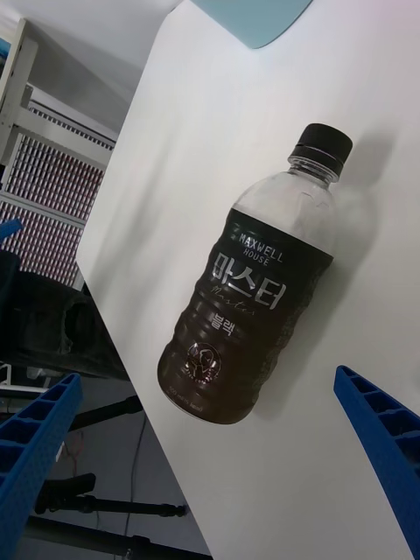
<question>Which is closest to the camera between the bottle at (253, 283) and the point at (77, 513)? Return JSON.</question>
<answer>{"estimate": "bottle at (253, 283)"}</answer>
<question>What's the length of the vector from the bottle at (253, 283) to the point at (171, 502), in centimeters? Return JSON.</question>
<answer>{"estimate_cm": 177.0}</answer>
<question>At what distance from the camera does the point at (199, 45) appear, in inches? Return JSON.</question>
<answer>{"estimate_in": 21.1}</answer>
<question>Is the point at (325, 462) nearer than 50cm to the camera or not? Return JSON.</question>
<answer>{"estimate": true}</answer>
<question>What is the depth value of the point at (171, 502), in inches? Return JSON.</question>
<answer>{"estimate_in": 63.3}</answer>
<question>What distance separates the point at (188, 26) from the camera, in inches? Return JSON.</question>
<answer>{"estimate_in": 24.2}</answer>
